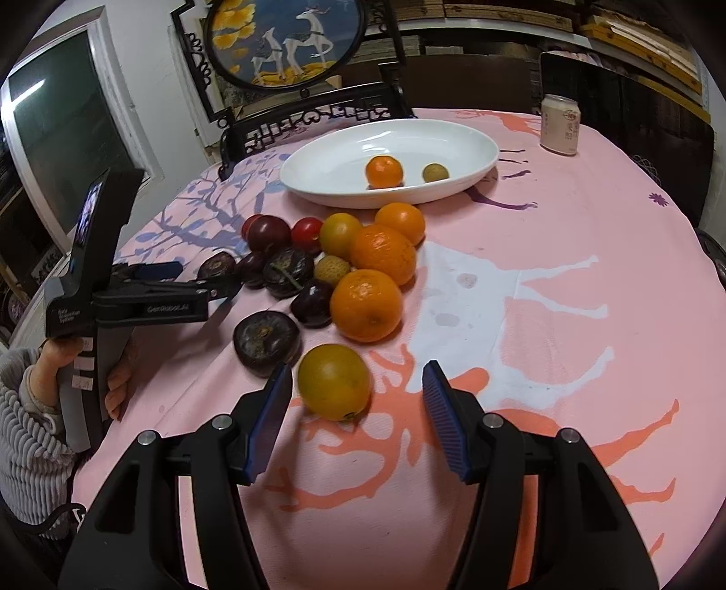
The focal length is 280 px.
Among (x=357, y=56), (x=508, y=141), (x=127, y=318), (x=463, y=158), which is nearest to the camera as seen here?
(x=127, y=318)

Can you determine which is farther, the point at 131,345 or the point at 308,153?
the point at 308,153

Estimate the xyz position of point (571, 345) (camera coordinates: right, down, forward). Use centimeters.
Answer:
(12.4, 2.9, 12.8)

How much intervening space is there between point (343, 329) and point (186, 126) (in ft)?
4.95

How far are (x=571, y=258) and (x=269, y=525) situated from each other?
0.859 feet

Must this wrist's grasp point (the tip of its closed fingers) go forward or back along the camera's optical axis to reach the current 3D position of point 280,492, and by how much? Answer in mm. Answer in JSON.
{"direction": "back", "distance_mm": 21}

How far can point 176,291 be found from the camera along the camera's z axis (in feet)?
0.46

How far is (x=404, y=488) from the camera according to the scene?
4.08 inches

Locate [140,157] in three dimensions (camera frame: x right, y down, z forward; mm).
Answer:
(-1075, -683, 923)

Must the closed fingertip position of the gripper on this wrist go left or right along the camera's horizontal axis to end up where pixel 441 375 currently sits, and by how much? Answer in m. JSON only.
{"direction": "right", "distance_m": 0.032}

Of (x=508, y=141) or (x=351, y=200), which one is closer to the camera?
(x=351, y=200)

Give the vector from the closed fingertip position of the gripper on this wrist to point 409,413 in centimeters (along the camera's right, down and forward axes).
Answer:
(2.4, 2.2, 0.1)

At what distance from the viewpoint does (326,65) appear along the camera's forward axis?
389 millimetres

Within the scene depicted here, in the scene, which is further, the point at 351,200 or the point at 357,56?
the point at 357,56

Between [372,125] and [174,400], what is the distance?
1.412 feet

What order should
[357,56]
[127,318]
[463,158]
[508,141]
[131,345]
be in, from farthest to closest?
[357,56] > [508,141] > [463,158] > [131,345] > [127,318]

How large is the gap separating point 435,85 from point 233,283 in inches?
45.92

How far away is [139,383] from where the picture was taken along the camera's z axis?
0.565 feet

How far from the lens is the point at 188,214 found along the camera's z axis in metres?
0.39

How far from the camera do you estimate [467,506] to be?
3.56 inches

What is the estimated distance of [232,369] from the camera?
168mm

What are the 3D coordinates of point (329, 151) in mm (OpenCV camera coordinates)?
(-43, -208, 363)

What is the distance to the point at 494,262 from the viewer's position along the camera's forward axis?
0.19m

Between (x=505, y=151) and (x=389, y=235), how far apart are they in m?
0.28

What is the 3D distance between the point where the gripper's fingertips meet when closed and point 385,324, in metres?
0.03

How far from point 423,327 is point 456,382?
4.0cm

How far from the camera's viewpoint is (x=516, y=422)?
11.1 cm
